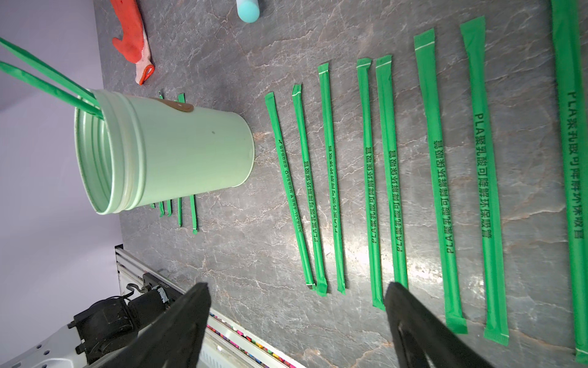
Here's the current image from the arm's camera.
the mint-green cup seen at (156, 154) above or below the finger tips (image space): Above.
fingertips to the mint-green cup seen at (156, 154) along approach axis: 11 cm.
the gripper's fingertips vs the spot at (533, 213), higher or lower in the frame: Lower.
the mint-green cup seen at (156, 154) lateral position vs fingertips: 13 cm left.
